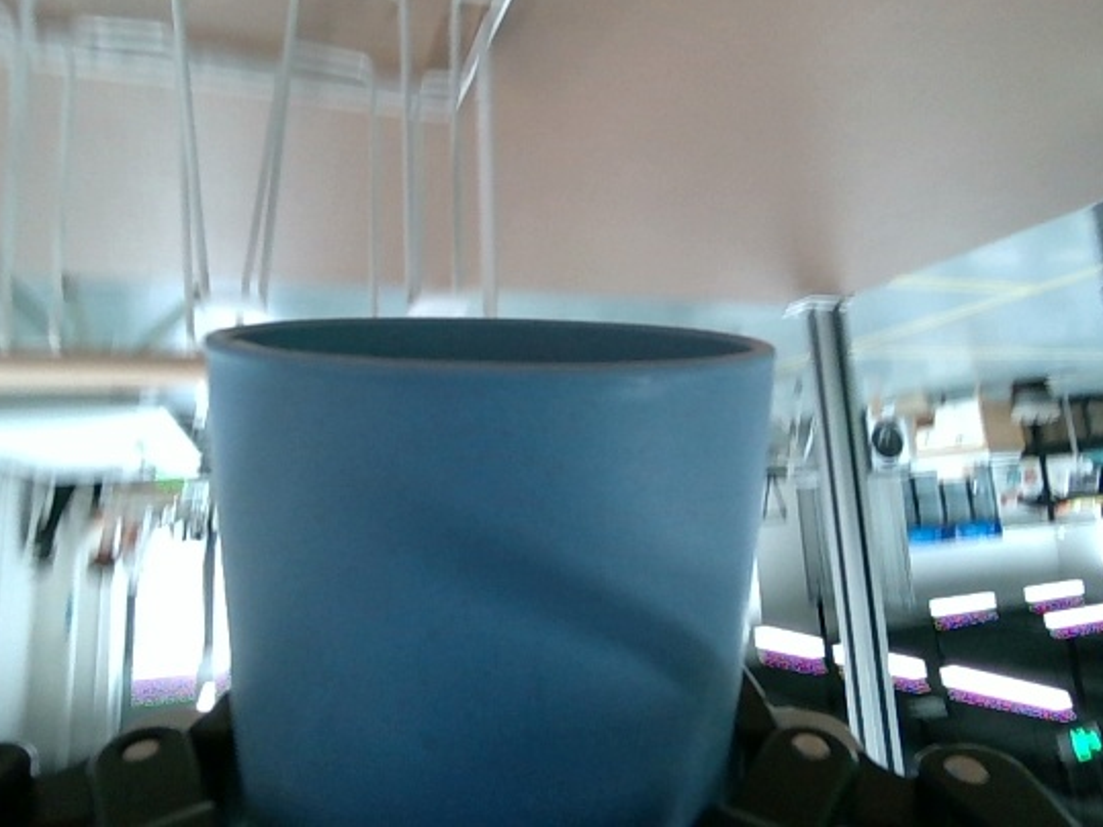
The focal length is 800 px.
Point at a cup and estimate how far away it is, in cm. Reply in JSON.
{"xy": [492, 520], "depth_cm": 8.0}
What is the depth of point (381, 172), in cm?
51.9
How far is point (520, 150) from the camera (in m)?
0.503
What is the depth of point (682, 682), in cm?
9.4
